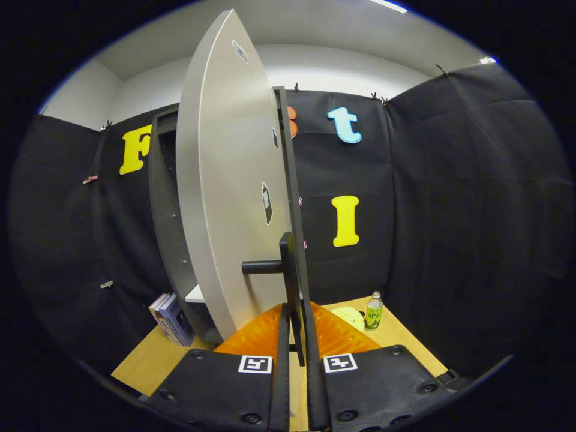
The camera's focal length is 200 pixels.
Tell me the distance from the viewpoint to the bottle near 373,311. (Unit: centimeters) 55.8 cm
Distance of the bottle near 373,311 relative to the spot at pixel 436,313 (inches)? 20.1 in
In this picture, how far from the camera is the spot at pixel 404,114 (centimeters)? 80.6 cm
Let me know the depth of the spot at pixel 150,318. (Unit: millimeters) 743 mm
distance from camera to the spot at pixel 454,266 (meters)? 0.612 m
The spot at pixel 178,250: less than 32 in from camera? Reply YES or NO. YES
